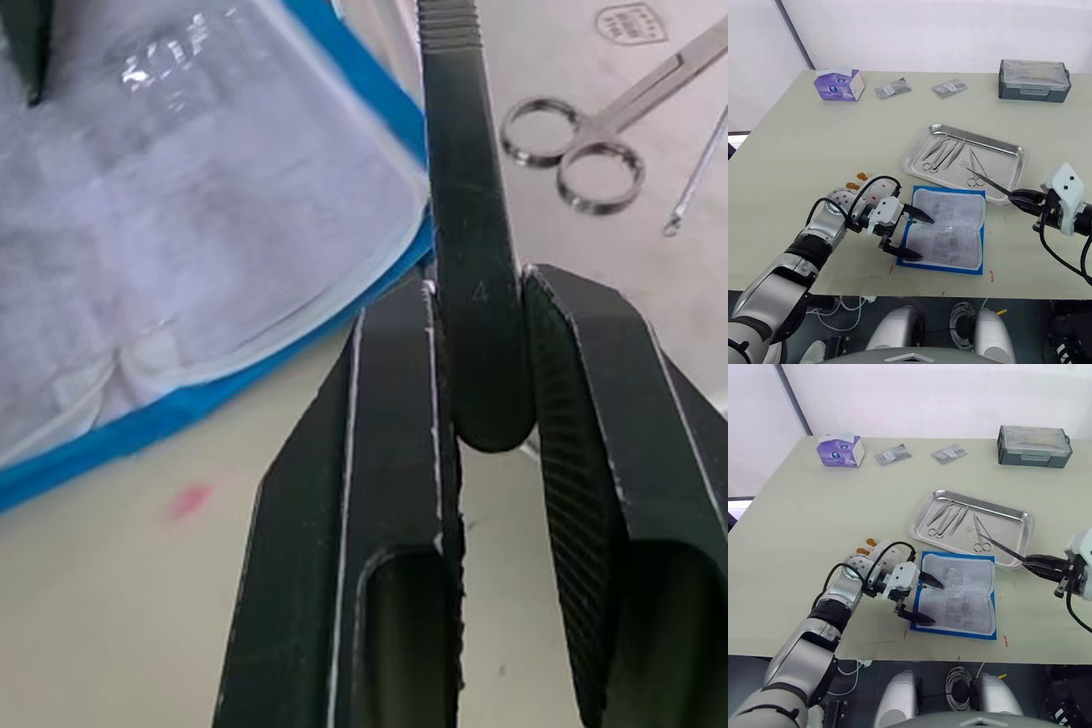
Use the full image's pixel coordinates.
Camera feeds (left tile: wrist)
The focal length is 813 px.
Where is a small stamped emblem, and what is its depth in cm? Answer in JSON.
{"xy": [632, 25], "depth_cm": 26.7}
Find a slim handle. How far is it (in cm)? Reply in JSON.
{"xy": [456, 153], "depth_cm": 10.9}
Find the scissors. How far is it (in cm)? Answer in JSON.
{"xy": [648, 99], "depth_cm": 24.8}
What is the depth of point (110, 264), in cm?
20.8
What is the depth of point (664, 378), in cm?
7.1
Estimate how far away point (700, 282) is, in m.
0.22
